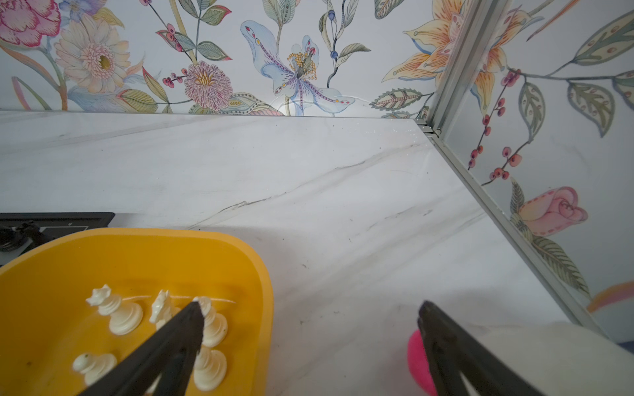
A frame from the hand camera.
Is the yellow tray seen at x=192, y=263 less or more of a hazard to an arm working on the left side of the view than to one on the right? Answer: more
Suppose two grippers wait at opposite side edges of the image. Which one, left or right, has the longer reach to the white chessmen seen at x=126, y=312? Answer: right
